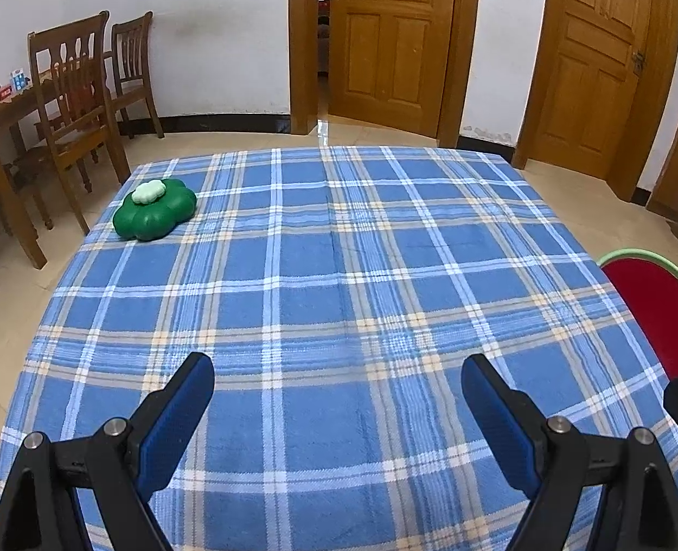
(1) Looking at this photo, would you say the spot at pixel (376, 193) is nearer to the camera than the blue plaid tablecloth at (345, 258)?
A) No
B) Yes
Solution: A
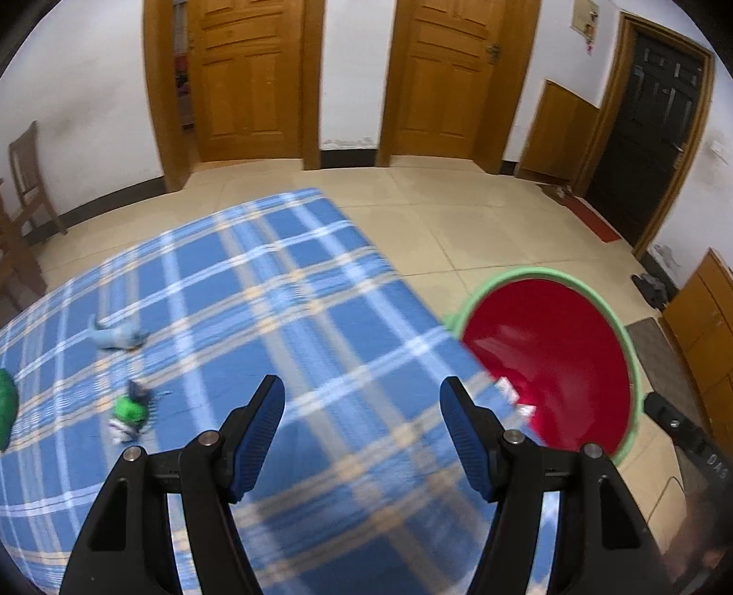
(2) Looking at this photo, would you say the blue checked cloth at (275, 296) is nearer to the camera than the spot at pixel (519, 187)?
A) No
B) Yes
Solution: B
